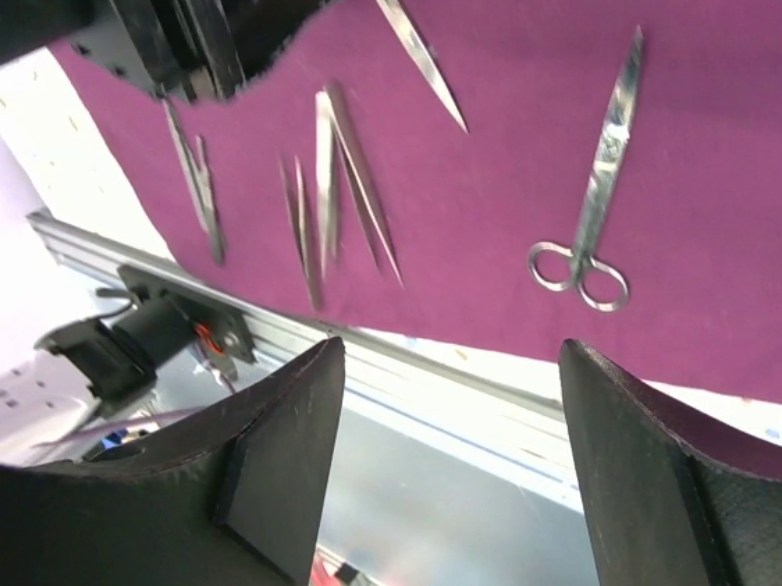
Measured only along the gripper's pointing direction, how far away from the fingertips is the cloth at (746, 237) (centimetres)? Return JSON.
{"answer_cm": 7.1}
Which way is the thin silver instrument at (397, 14) from the fingertips, left or right, and how far (centimetres)? Return JSON. Count right as positive.
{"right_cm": -2.6}
Are the gripper and the long scissors at (619, 114) aligned to within 3 centimeters? Return JSON.
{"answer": false}
Is the target, the cloth, left or right of where the fingers are? Return JSON.
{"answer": "right"}
Ignoring left-right and up-down, how far ahead of the fingers along the approach axis is the long scissors at (619, 114) (centimetres)? Return JSON.
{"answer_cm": 10.8}
Find the depth of the thin silver instrument at (397, 14). I need it in centimetres. Return JSON.
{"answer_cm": 24.5}
